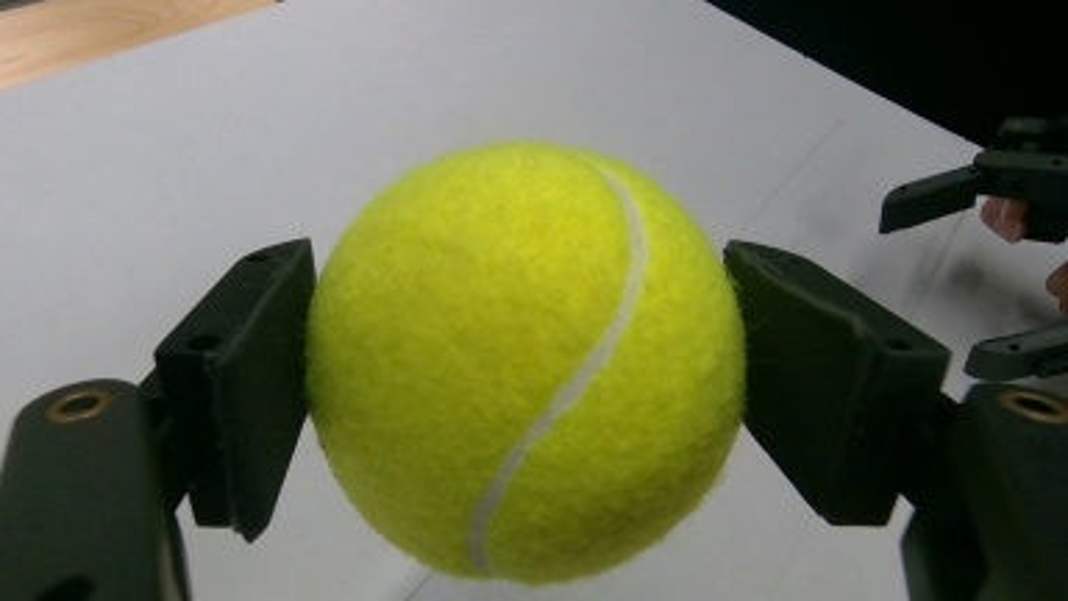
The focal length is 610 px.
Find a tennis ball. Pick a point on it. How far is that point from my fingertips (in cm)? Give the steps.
Where the fingertips would meet: at (505, 308), depth ≈ 10.8 cm
Tennis ball: at (524, 343), depth ≈ 7.6 cm
Ahead = object depth - fingertip depth = 7.6 - 10.8 = -3.2 cm
Right of the fingertips ≈ 0.1 cm
Down from the fingertips ≈ 0.6 cm
Straight-line distance = √(ahead² + right² + down²) = √((-3.2)² + 0.1² + 0.6²) = 3.3 cm
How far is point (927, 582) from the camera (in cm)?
6.9
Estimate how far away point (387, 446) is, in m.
0.083
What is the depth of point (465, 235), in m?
0.079
